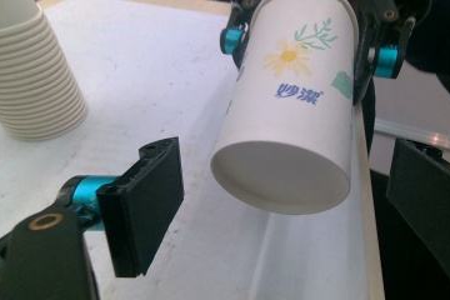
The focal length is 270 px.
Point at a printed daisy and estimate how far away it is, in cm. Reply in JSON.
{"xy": [289, 59], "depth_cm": 11.9}
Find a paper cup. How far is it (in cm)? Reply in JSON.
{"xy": [281, 156], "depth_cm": 10.4}
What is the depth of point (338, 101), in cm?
11.5
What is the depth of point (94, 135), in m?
0.264
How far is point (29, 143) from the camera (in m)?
0.251
